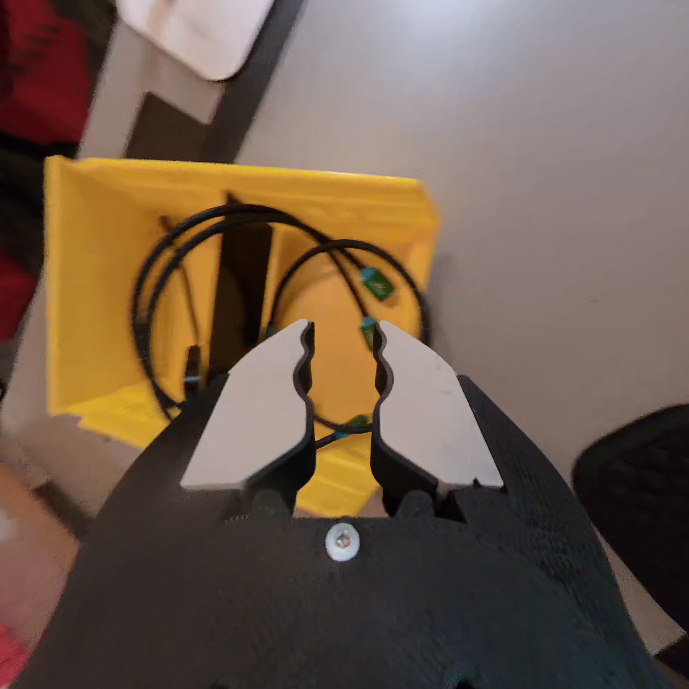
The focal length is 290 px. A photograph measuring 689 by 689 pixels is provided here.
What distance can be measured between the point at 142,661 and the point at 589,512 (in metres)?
0.308

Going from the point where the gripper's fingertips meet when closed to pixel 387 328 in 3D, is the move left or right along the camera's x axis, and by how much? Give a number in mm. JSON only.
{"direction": "right", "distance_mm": 18}

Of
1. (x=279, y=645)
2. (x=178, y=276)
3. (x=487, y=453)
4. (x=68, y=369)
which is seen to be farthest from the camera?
(x=178, y=276)

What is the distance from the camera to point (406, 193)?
0.162 metres

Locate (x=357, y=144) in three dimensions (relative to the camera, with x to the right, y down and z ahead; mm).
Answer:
(12, -177, 257)

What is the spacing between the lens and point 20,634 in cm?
39.6

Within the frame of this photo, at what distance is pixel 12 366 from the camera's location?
1.563 meters

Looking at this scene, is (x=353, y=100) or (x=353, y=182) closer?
(x=353, y=182)

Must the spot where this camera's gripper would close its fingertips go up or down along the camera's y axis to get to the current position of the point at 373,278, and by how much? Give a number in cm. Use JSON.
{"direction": "up", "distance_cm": 4.7}

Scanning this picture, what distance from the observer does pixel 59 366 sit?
9.88 inches

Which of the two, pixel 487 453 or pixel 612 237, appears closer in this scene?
pixel 487 453

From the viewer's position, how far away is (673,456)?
205 millimetres

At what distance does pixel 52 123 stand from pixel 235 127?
4.627 ft

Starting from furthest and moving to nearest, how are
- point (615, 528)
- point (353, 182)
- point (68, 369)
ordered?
point (68, 369) > point (615, 528) > point (353, 182)

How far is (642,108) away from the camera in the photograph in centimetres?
20.1

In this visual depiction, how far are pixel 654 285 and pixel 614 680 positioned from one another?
0.273m

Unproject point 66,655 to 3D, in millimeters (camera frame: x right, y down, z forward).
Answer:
(-39, 44, 41)

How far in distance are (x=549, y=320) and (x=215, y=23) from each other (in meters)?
0.407

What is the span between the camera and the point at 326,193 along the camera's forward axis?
0.599 feet

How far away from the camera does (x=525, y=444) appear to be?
0.072m

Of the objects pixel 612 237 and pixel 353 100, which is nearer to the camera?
pixel 612 237

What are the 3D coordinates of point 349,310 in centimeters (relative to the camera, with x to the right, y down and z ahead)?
(0.5, -3.2, 27.2)

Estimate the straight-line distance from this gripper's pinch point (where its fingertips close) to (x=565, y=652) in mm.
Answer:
121

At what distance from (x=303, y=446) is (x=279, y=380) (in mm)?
26

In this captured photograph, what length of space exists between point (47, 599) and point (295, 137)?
0.621m

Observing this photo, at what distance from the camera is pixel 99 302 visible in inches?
10.56

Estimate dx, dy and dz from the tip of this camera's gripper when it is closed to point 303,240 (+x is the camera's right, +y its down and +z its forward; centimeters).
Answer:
(-3.9, -9.1, 13.3)
